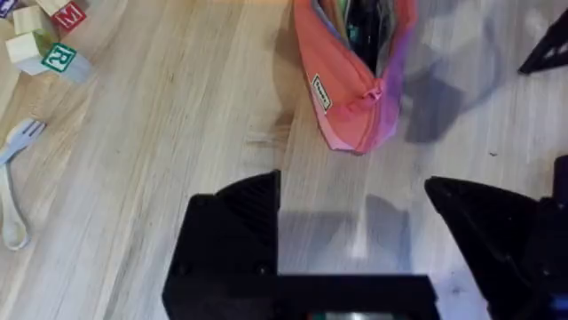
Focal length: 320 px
> So how far away from us is the bag at <356, 80> in this picture?
[A] 27.9 cm
[B] 50.5 cm
A
> the depth at the pale plastic fork at <22, 138>?
[A] 34.8 cm
[B] 13.1 cm
[C] 21.3 cm
A
> In the actual world, point <539, 100> is how far from the bag at <356, 80>?
[A] 95.5 cm
[B] 24.3 cm
[C] 48.2 cm
B
> Estimate the camera's range to point <89, 137>.
[A] 18.5 cm
[B] 35.9 cm
B
